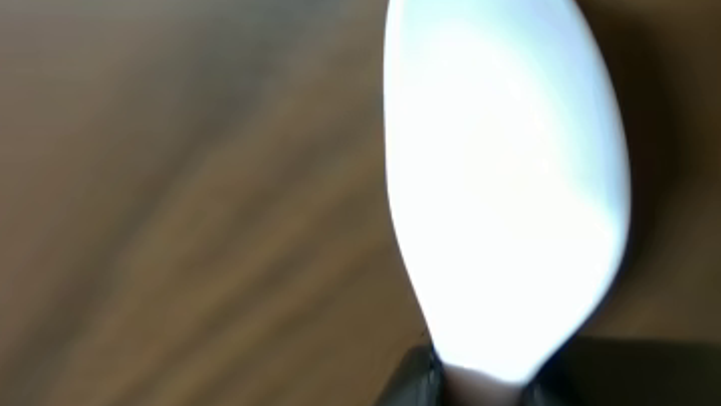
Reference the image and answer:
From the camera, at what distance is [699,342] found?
9.0 centimetres

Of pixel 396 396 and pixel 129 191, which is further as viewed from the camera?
pixel 129 191

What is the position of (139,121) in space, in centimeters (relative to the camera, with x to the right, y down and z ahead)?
(-3.0, -1.1, 9.5)

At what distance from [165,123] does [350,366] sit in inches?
1.79

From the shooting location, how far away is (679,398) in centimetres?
9.5

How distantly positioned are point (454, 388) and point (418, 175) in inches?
1.26

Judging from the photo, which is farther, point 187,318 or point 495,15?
point 187,318

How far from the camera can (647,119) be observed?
0.08 meters

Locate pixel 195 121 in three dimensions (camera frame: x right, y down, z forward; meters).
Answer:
(-0.022, -0.011, 0.094)

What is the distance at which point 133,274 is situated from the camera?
0.348ft

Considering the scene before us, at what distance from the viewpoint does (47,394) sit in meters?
0.12

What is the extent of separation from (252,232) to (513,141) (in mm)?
40

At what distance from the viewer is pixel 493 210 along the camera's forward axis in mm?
87

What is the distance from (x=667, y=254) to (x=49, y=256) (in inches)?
3.60

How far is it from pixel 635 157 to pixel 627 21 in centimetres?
1.8

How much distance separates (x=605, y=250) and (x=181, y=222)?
61 mm

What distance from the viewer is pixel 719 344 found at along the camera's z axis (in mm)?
90

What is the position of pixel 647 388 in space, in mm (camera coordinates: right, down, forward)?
(43, 28, 95)

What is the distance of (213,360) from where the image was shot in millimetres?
110

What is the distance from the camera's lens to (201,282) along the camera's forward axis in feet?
0.34

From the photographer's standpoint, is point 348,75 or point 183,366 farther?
point 183,366
